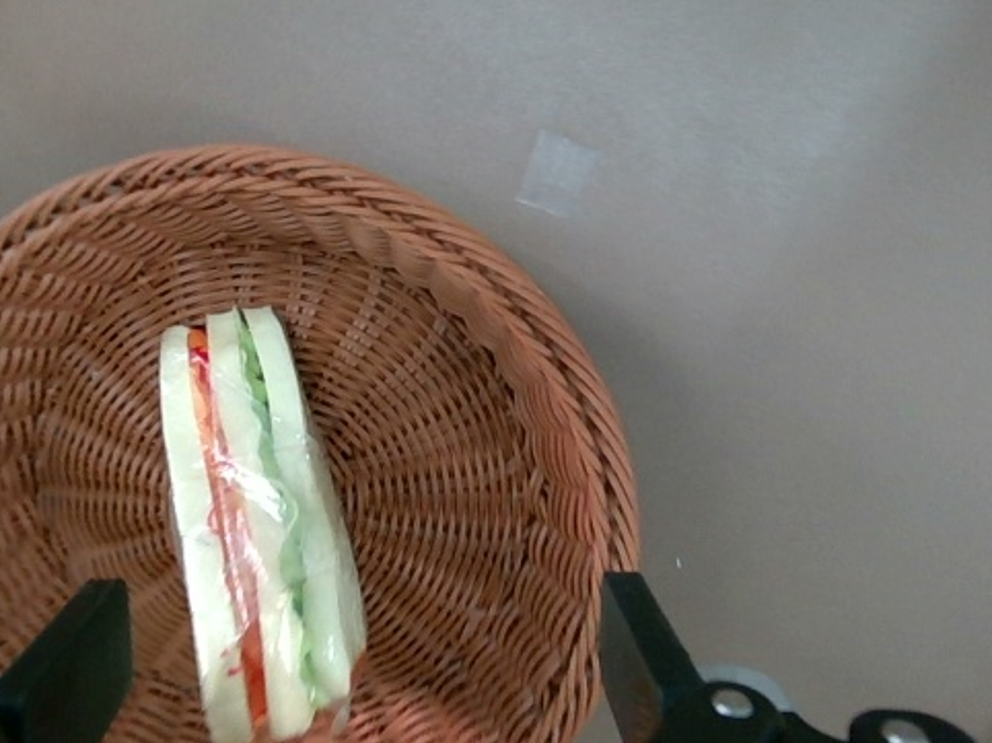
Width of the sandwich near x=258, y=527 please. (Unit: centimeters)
5.4 cm
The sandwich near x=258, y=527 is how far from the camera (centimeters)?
26.4 cm
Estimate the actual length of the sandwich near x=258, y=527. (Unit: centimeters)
15.1 cm
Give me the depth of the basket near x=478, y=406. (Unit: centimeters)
33.3 cm
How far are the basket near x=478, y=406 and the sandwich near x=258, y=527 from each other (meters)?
0.108 m
